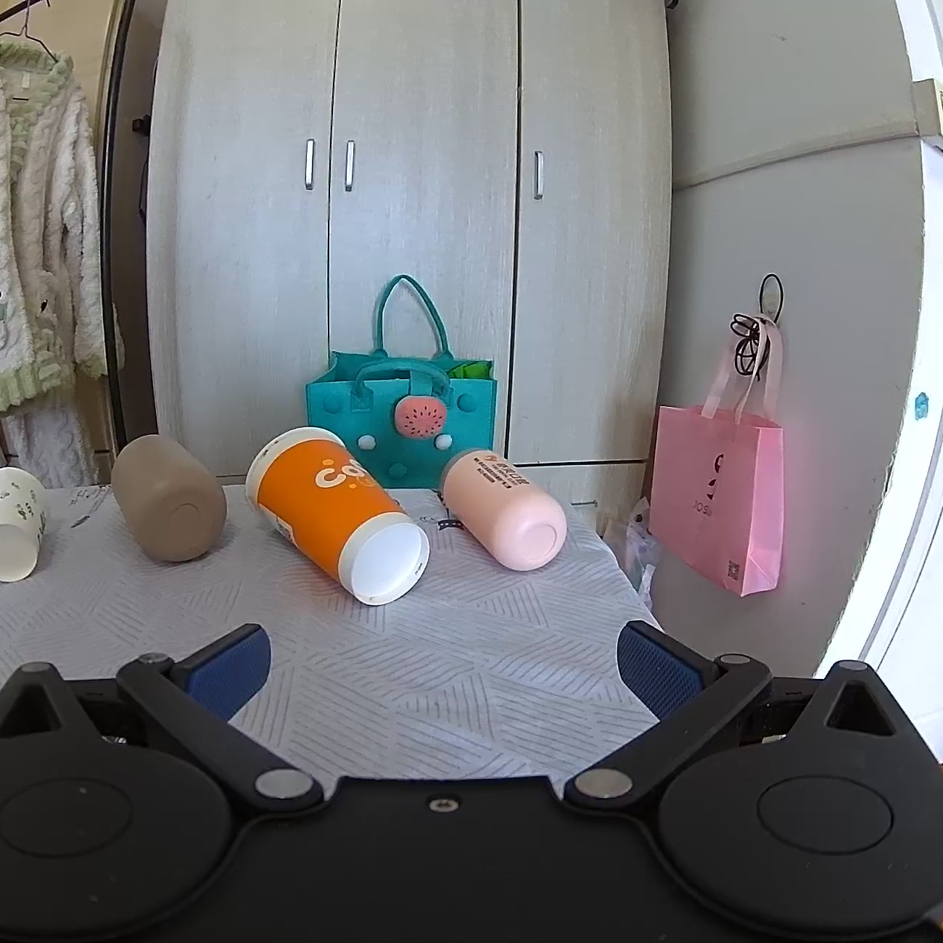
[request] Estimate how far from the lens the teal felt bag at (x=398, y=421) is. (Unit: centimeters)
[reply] about 81.1 cm
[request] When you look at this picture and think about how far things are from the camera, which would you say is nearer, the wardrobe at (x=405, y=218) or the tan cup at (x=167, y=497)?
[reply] the tan cup
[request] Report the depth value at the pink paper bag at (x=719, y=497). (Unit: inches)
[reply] about 31.4 in
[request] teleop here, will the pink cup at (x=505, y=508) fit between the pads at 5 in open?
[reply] yes
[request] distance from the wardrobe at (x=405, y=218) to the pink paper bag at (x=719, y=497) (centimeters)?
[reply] about 73.4 cm
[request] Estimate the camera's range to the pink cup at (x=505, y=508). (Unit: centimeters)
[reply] about 37.1 cm
